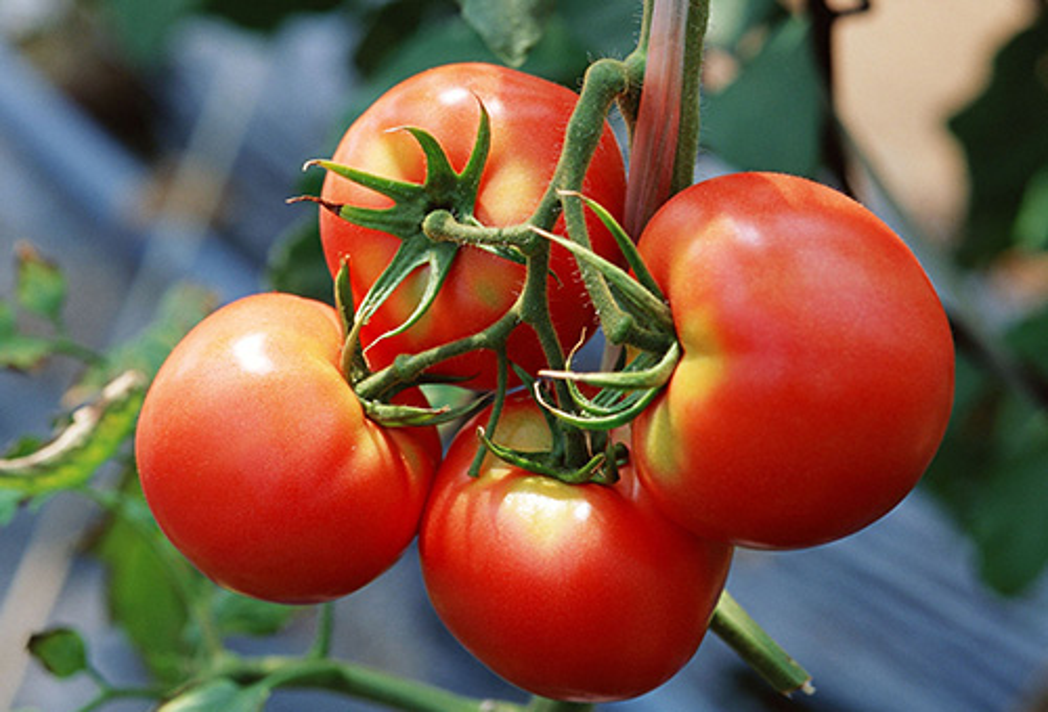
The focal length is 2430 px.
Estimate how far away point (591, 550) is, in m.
0.51
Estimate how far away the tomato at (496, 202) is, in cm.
51.5
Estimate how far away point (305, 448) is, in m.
0.52
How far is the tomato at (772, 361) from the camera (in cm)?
47.6
